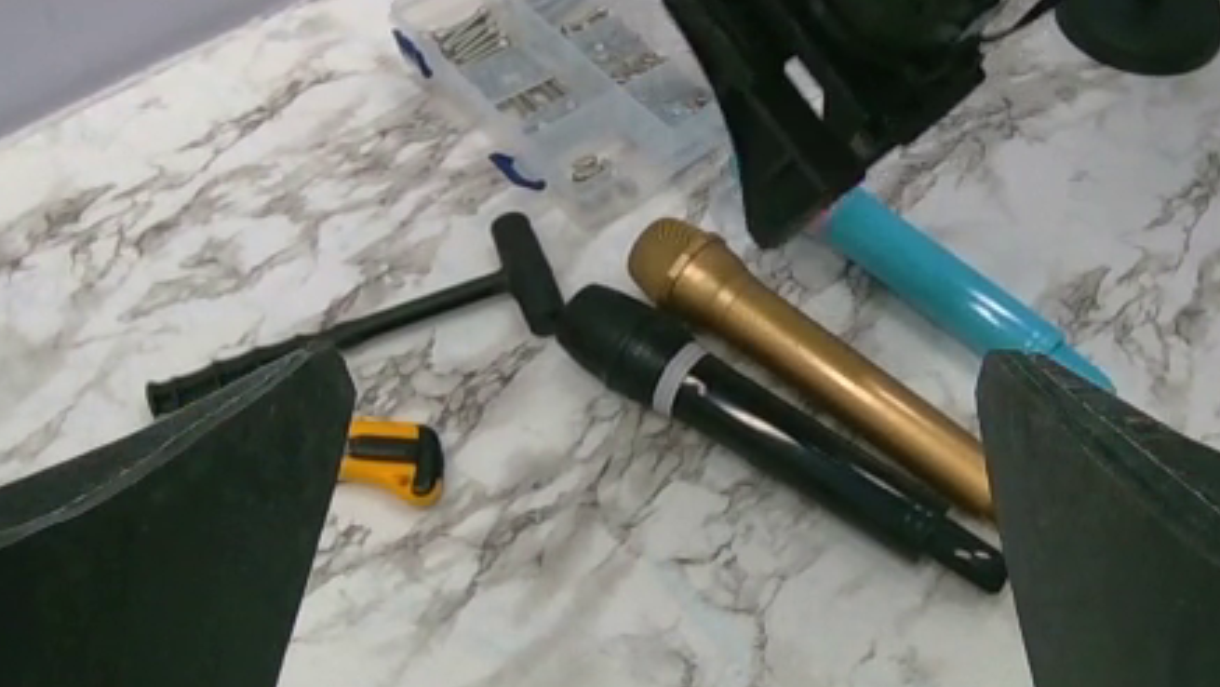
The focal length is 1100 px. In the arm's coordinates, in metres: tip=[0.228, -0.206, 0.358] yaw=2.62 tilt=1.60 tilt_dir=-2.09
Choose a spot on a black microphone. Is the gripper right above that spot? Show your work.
Black microphone: pixel (637, 350)
Going straight down, the gripper lands: below the image
Gap right in the image ≈ -0.027 m
Gap up in the image ≈ 0.218 m
Image right, in the arm's axes = (cos(yaw), sin(yaw)) = (cos(2.62), sin(2.62)) = (-0.867, 0.498)
Image up, in the arm's axes = (-sin(yaw), cos(yaw)) = (-0.498, -0.867)
Move = gap right × image right + gap up × image up = -0.027 × (-0.867, 0.498) + 0.218 × (-0.498, -0.867) = (-0.085, -0.202) m
Target = tip + move = (0.228, -0.206) + (-0.085, -0.202) = (0.143, -0.408) m
Length of the move = √((-0.085)² + (-0.202)²) = 0.219 m
Lined up (within 0.02 m)? 0.219 ≥ 0.02, so no
